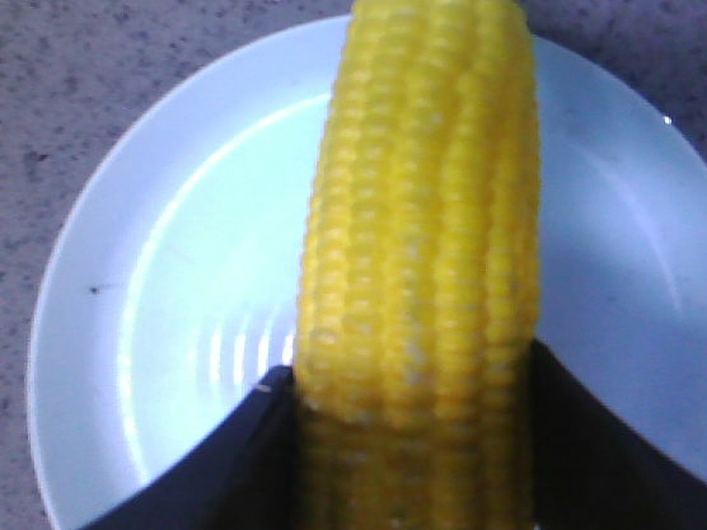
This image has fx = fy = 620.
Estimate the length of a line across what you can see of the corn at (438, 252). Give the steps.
True span ≈ 4.0 cm
Edge pixels: (303, 252), (535, 253)
Apparent span = √((535 − 303)² + (253 − 252)²) = 232 px
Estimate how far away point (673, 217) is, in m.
0.152
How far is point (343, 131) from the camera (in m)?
0.103
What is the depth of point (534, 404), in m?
0.102
